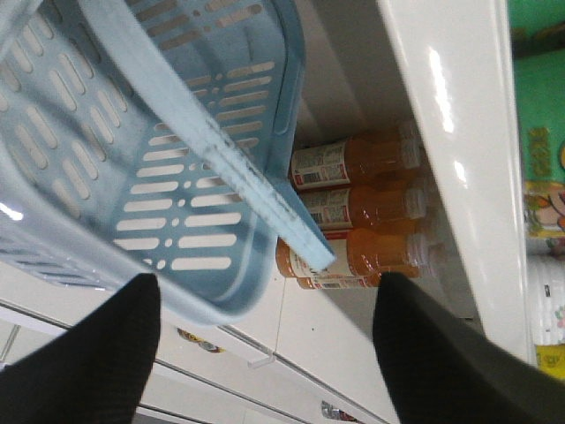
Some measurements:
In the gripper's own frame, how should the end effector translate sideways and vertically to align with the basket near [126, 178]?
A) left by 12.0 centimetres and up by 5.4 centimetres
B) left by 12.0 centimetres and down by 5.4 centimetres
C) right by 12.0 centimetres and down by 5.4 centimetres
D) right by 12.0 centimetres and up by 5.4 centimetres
B) left by 12.0 centimetres and down by 5.4 centimetres
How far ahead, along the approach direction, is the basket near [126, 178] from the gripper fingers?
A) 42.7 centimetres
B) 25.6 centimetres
B) 25.6 centimetres
